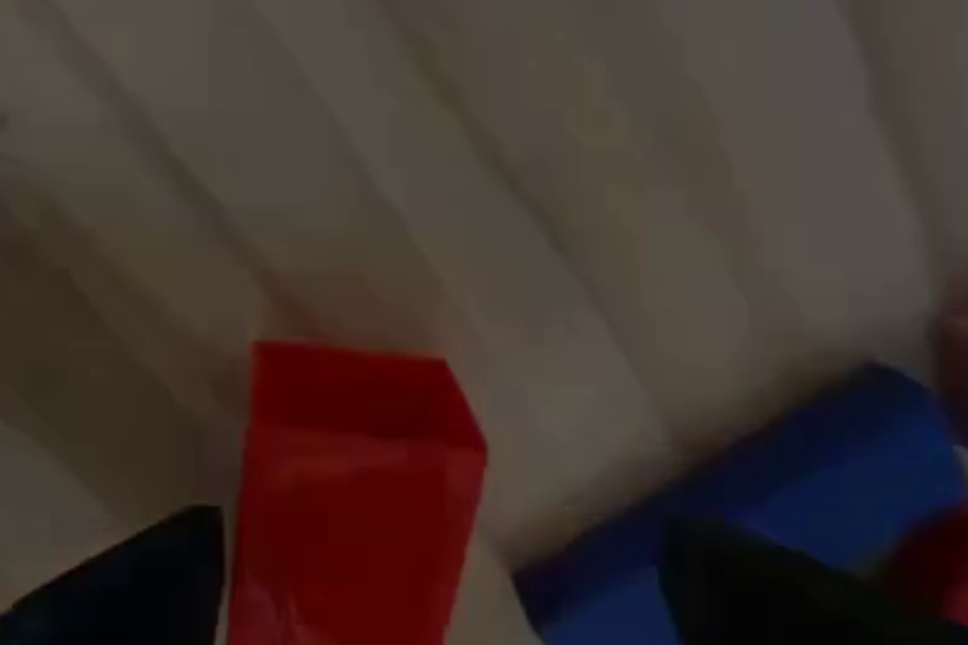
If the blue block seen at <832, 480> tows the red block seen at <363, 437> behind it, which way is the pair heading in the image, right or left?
right

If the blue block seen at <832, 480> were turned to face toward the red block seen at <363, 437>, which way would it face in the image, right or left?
left

